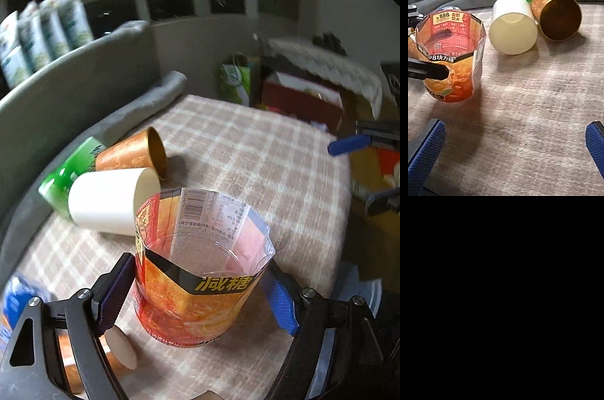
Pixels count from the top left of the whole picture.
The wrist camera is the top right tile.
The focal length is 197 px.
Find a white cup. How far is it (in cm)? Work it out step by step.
Pixel: (513, 27)
Opposite edges: (491, 21), (538, 29)
Size in pixels = sqrt((538 - 491)^2 + (29 - 21)^2) = 48 px
Actual size: about 7.1 cm
Distance from the camera = focal length * actual size / size in pixels = 197 * 7.1 / 48 = 29.1 cm
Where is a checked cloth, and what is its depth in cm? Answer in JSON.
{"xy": [576, 107], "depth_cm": 21.0}
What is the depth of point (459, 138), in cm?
22.3
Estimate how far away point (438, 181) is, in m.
0.188
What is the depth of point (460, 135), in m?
0.226
